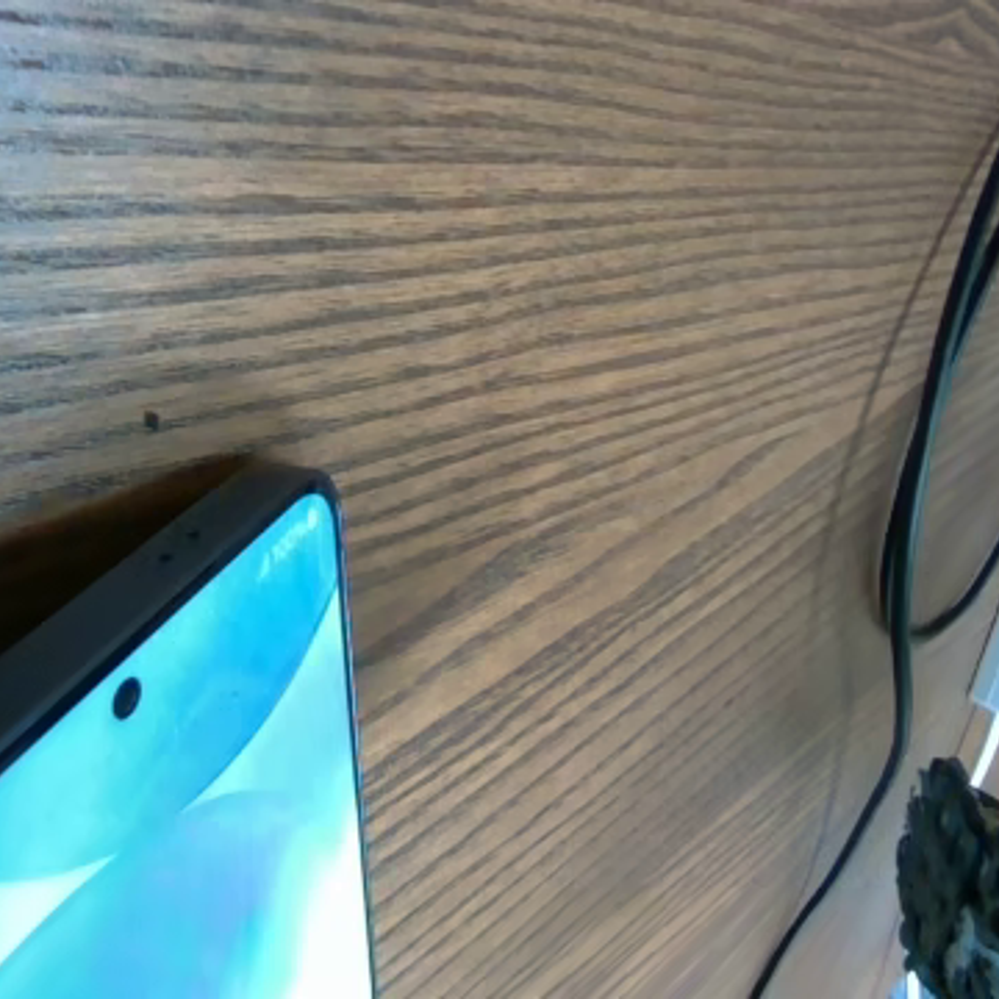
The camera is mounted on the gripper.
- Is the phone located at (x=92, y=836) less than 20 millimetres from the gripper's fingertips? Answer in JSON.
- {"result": false}
